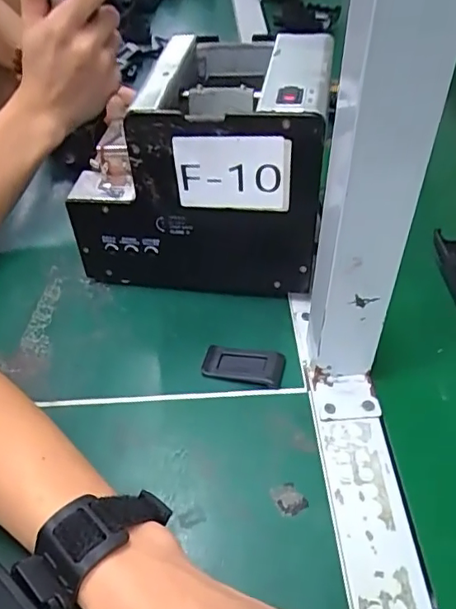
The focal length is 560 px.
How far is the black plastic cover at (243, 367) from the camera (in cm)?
39.1
